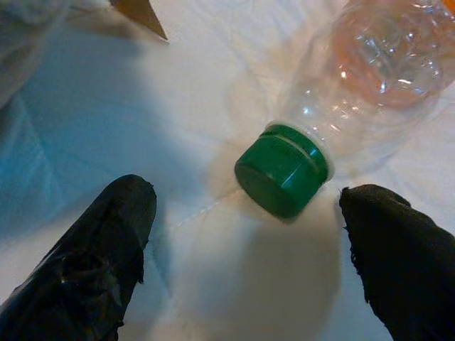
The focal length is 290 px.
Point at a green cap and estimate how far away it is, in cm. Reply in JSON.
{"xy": [283, 170], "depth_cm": 9.9}
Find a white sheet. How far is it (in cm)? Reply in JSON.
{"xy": [119, 102], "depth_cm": 13.4}
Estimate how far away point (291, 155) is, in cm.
10.1
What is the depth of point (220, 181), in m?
0.119
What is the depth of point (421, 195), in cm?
12.5
